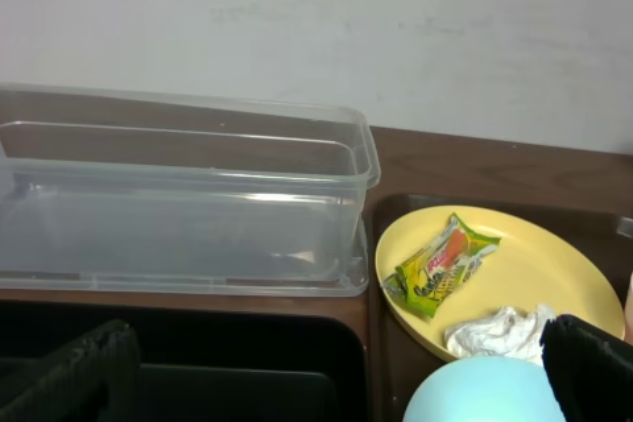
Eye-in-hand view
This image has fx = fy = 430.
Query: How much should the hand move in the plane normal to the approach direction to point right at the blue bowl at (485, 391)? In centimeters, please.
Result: Go 8.4cm right and 13.7cm down.
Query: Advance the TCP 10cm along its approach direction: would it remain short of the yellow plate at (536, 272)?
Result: yep
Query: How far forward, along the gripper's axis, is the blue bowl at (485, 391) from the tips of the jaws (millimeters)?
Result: It's 96mm.
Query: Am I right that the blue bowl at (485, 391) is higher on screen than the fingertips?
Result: Nope.
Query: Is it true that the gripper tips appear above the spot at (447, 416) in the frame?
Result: Yep.
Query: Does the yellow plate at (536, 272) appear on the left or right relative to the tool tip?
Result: For the yellow plate at (536, 272), it's right.
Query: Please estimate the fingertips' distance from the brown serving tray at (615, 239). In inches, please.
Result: Close to 16.9in.
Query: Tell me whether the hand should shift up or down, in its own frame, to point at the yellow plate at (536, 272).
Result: The gripper should go down.
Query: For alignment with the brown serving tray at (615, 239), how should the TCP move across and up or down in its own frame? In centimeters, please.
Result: It's 27.6cm right and 15.9cm down.
